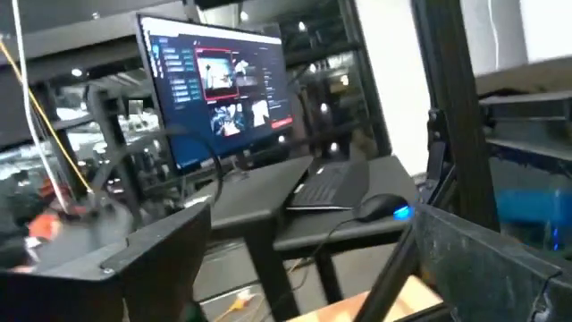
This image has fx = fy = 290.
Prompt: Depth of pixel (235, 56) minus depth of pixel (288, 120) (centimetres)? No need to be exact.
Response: About -25 cm.

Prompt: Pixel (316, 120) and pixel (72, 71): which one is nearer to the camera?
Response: Pixel (72, 71), it seems.

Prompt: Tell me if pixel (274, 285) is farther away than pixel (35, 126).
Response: nope

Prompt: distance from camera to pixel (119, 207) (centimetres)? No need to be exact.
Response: Looks like 23 cm.

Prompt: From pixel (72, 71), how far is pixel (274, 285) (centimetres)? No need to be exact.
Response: 210 cm or so.

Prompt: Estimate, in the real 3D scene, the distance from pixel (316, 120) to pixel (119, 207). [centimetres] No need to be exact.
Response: approx 292 cm

